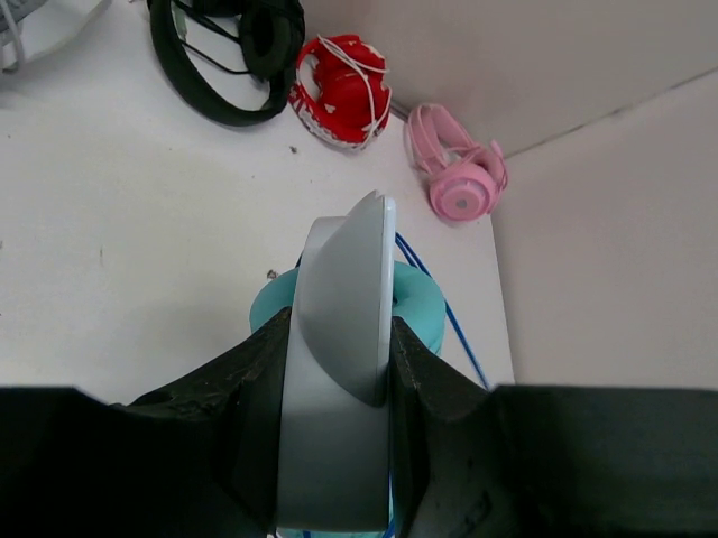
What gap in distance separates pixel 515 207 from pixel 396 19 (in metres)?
0.470

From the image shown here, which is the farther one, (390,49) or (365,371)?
(390,49)

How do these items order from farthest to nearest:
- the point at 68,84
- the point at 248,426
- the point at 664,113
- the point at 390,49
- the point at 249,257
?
the point at 664,113, the point at 390,49, the point at 249,257, the point at 68,84, the point at 248,426

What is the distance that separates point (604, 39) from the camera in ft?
2.069

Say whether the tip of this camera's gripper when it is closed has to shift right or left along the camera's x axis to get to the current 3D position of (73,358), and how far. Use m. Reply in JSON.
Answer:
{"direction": "left", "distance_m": 0.203}

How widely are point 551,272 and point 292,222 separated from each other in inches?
21.87

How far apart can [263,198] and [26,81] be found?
0.221 meters

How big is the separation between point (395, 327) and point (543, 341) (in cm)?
77.9

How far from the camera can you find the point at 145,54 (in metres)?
0.415

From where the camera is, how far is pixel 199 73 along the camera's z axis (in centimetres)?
41.1

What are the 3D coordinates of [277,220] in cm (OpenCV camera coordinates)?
(-9.1, -5.9, 49.2)

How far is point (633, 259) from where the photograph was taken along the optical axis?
0.741 m

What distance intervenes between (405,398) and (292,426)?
4.1 centimetres

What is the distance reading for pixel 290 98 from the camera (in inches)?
21.37

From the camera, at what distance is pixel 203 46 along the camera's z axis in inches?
18.38

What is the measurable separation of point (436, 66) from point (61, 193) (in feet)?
1.819

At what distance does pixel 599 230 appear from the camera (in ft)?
2.581

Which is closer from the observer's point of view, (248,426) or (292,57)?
(248,426)

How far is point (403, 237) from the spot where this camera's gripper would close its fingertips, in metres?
0.526

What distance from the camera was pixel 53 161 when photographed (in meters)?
0.337

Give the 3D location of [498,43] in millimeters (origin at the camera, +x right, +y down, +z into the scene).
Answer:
(203, -334, 634)

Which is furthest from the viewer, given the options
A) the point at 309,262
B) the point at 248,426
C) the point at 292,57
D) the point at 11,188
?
the point at 292,57

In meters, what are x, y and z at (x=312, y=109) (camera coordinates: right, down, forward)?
(-0.057, -0.200, 0.535)

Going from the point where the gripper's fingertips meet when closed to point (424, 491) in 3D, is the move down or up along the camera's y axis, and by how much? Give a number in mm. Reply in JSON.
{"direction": "down", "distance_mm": 17}

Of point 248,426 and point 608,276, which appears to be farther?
point 608,276

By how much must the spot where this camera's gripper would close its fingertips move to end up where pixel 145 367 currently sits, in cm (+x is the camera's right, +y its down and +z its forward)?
(-16.7, 6.0, 20.5)

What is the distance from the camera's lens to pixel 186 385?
0.281ft
